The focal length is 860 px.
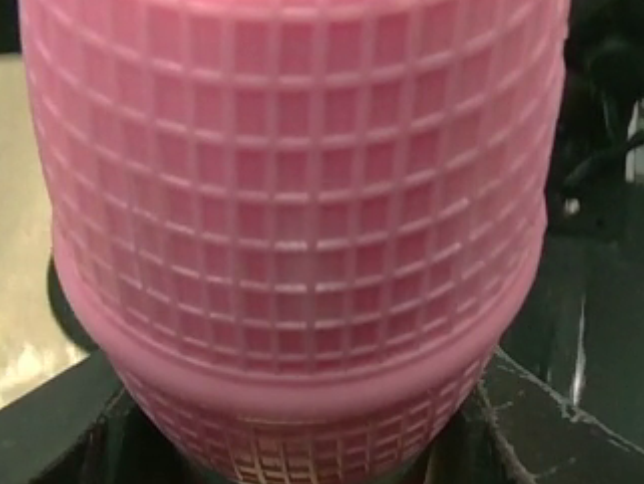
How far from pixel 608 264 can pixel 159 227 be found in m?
0.515

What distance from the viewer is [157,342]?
0.070 metres

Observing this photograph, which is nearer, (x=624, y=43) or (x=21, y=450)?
(x=21, y=450)

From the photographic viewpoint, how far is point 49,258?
20.40 inches

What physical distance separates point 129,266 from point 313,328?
0.048ft

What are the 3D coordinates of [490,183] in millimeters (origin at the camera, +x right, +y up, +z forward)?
(13, 4, 64)

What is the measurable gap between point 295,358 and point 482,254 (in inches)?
0.66

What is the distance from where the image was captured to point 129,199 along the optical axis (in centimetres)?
6.1

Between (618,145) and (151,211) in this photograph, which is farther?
(618,145)

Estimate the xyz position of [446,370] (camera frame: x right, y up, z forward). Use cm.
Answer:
(1.1, -1.1, 7.5)

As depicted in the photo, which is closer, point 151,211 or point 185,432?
point 151,211

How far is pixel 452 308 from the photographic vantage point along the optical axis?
0.231 ft

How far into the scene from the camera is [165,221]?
0.061m

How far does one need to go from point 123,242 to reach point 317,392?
0.020 m

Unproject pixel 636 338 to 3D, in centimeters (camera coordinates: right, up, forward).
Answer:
(19.0, -5.7, 51.7)

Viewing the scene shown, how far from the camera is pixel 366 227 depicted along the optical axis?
61mm

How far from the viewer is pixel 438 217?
0.063m

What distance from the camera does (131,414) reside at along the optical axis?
0.093 meters

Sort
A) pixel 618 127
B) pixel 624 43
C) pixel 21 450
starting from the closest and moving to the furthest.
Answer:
pixel 21 450, pixel 624 43, pixel 618 127

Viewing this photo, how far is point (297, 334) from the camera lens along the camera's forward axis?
0.067 m

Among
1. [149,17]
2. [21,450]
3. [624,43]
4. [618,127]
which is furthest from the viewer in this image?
[618,127]

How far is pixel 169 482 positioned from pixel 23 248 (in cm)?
47.8
